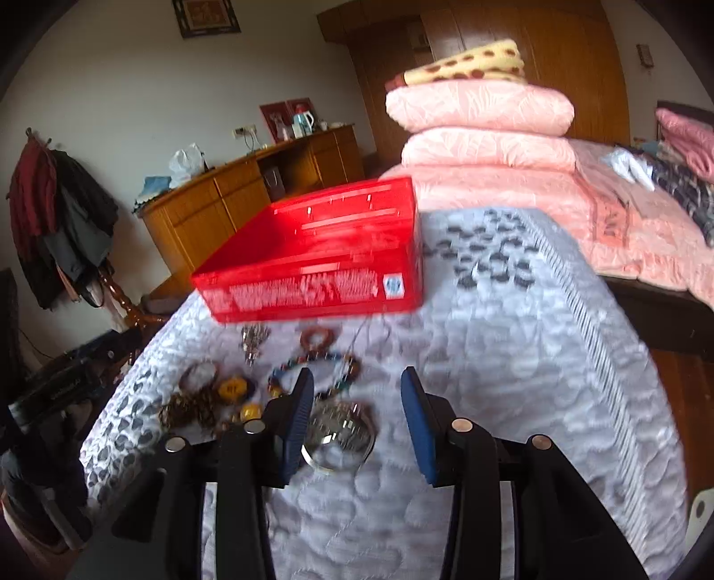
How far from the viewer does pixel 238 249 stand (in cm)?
35.8

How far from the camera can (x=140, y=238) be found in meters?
1.422

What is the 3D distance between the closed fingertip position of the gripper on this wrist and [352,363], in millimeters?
80

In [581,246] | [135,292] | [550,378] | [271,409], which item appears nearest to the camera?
[271,409]

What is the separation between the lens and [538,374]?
156mm

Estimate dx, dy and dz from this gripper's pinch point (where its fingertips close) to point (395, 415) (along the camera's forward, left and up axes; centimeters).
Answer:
(3.9, -2.4, -3.6)

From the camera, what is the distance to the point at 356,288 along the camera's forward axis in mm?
234

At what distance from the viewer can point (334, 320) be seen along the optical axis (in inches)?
10.27

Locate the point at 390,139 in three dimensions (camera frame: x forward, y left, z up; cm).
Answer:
(355.1, -49.4, 245.0)

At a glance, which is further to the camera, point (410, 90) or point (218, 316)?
point (410, 90)

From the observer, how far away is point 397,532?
4.20 inches

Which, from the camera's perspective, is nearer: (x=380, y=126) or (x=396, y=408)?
(x=396, y=408)

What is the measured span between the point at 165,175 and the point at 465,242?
2103 millimetres

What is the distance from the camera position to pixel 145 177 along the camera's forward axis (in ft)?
4.399

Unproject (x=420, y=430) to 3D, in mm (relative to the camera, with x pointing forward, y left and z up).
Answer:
(83, -21, -42)

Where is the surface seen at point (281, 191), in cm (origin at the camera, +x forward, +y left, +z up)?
(195.7, 58.7, 88.0)

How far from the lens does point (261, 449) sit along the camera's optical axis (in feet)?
0.233

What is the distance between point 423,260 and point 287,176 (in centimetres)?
232.5

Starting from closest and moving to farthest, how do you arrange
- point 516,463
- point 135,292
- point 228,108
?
point 516,463, point 135,292, point 228,108

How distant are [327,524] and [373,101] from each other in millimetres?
4447

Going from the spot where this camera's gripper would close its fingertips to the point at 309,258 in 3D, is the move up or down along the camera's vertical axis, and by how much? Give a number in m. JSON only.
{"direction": "up", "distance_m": 0.075}

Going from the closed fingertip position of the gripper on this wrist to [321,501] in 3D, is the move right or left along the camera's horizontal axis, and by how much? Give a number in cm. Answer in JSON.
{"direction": "left", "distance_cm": 2.2}

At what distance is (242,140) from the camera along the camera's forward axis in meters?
1.962

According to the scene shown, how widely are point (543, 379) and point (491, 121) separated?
85.8 centimetres

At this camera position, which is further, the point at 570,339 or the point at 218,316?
the point at 218,316

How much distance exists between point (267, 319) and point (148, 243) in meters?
1.878

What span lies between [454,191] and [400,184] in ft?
1.279
